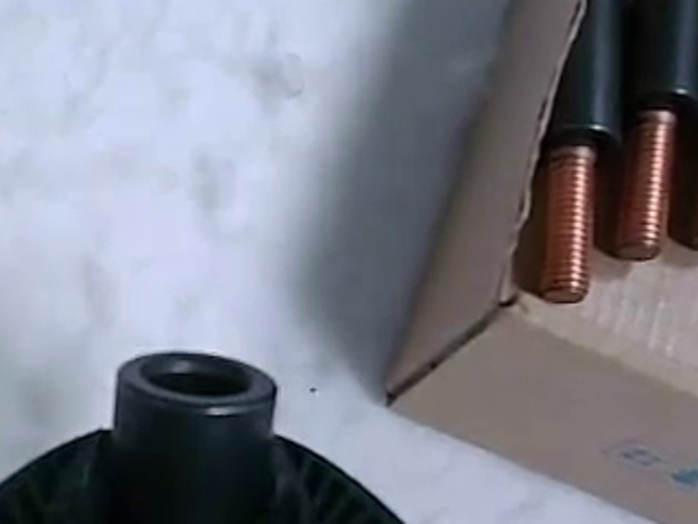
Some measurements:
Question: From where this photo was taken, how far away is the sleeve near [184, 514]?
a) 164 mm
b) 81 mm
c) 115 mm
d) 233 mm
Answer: c) 115 mm

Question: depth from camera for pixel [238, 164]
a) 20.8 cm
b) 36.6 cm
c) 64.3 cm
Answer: a) 20.8 cm

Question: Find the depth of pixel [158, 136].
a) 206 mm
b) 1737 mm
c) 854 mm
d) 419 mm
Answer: a) 206 mm

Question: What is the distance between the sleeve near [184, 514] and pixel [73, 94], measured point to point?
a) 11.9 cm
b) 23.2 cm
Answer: a) 11.9 cm

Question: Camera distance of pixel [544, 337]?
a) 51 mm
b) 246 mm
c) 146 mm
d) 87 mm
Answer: c) 146 mm

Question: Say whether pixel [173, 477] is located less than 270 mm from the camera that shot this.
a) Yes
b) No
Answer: a) Yes

